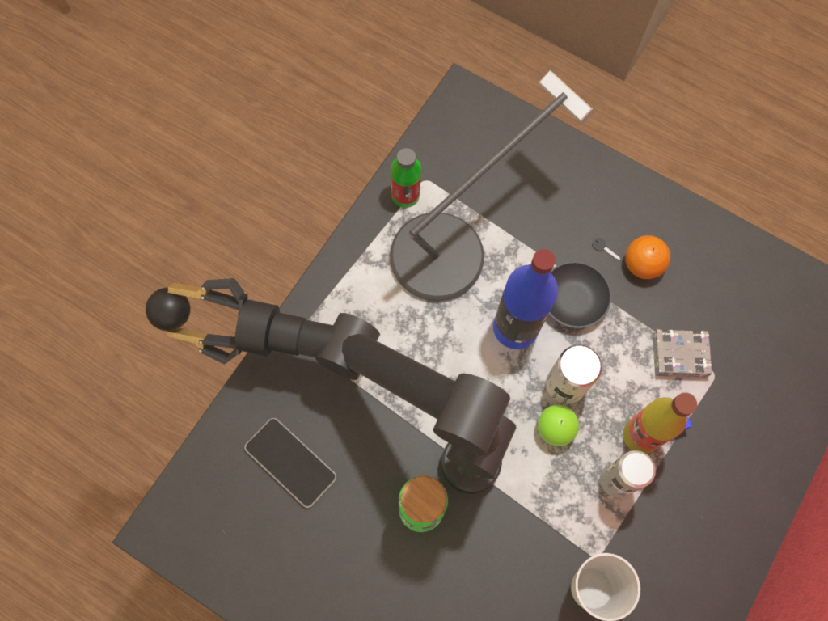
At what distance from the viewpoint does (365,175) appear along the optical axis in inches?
97.63

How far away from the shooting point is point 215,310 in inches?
92.38

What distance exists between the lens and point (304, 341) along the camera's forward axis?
1315 mm

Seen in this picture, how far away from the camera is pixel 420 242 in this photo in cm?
134.8

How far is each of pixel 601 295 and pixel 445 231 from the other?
11.08 inches

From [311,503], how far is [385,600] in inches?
7.18

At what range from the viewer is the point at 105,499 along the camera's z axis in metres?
2.186

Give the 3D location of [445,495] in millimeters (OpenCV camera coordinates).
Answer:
(45, 259, 1245)

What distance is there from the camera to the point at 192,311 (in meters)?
2.344

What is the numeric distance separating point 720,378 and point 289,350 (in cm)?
69.9

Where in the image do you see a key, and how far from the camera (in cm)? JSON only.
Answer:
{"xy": [602, 246], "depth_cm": 151.8}

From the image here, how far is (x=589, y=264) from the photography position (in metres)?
1.478

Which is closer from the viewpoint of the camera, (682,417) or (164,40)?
(682,417)

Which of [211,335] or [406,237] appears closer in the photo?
[211,335]

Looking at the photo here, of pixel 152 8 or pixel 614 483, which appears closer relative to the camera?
pixel 614 483

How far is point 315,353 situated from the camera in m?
1.320

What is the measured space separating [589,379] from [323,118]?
147.4cm

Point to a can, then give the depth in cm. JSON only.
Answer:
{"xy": [627, 475], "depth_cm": 126.2}

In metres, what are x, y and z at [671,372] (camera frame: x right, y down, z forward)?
(0.413, 0.099, 1.424)
